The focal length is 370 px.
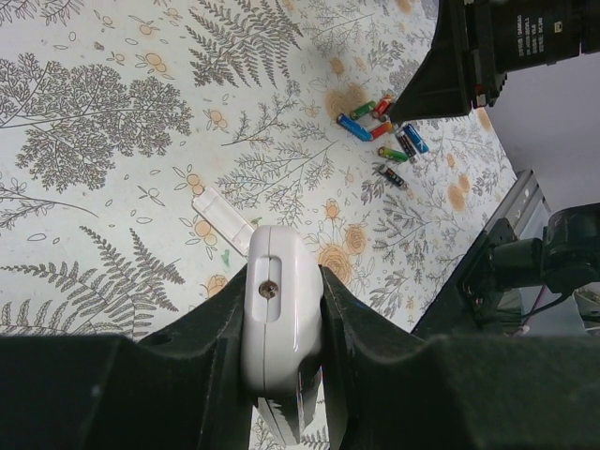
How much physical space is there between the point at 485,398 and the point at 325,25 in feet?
1.486

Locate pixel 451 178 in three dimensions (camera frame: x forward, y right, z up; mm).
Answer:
(504, 219, 69)

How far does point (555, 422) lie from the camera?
0.030 meters

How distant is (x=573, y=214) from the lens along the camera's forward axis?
426mm

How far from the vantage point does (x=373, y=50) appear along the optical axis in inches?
18.15

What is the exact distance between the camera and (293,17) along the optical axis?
1.253 ft

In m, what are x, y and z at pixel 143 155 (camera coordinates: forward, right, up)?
(0.251, -0.102, 0.050)

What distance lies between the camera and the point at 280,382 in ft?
0.291

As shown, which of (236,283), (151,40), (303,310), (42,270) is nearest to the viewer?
(303,310)

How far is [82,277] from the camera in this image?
211 mm

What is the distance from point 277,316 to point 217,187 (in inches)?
7.93

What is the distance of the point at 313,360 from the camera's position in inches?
3.78

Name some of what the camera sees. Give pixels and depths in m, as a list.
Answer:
- remote (282, 328): 0.091 m

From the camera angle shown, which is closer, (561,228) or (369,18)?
(561,228)

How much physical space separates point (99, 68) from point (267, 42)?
0.538ft

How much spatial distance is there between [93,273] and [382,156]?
31.2 centimetres

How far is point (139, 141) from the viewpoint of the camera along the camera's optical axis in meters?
0.251
